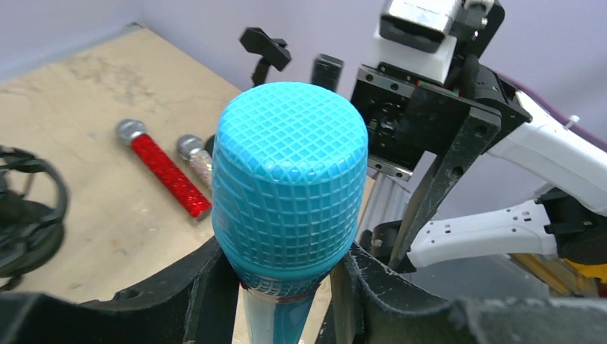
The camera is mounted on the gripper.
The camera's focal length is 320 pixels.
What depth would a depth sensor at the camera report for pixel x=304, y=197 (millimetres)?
Around 71 millimetres.
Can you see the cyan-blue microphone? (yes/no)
Yes.
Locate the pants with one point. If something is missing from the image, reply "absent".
absent
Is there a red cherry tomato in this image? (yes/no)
No.
